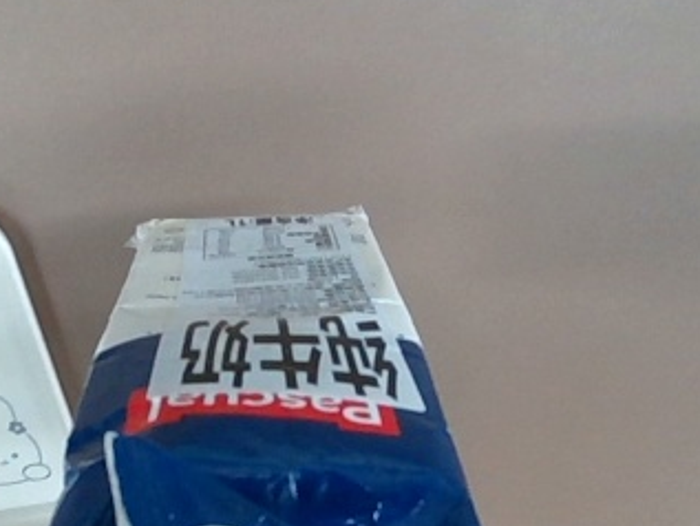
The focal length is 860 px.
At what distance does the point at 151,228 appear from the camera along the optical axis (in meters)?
0.277

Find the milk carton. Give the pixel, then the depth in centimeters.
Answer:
[259, 516], 12.3 centimeters

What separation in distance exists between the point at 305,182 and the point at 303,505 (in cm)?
36.3

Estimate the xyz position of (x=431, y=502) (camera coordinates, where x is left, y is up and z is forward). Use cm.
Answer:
(-1.3, -3.7, 13.0)

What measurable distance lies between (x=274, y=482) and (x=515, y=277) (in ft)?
1.256

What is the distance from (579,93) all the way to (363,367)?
337mm

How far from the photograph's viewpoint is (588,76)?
461 mm

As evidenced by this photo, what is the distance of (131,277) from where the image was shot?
0.738 feet

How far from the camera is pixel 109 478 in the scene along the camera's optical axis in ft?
0.405

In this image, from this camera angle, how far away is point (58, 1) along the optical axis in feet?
1.490

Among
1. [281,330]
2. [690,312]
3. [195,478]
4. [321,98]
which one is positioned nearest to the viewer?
[195,478]

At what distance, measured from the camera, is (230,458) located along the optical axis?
0.129 meters

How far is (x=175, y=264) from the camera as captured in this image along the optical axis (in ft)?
0.771

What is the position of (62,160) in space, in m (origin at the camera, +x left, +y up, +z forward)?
(0.159, 0.056, 0.478)

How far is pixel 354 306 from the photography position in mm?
204

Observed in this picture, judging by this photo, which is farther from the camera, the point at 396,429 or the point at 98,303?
the point at 98,303

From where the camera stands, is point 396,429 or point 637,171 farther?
point 637,171

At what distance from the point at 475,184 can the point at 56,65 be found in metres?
0.234
